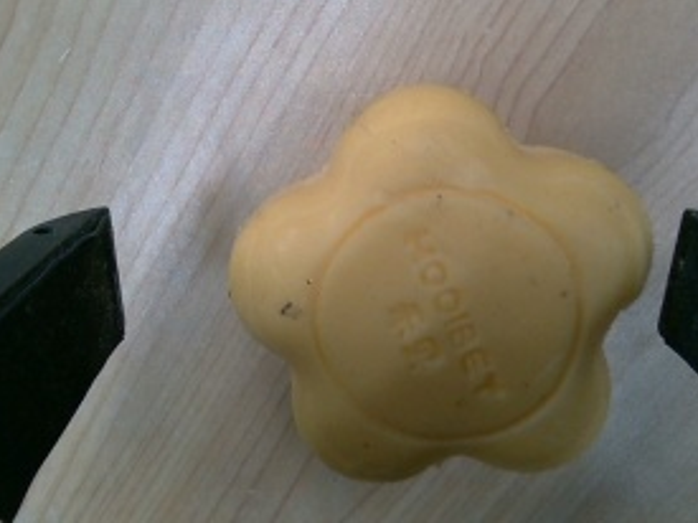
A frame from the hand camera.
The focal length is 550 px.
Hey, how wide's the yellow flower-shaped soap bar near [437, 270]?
~6.0 cm

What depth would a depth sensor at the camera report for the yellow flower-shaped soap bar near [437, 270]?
~7.9 cm

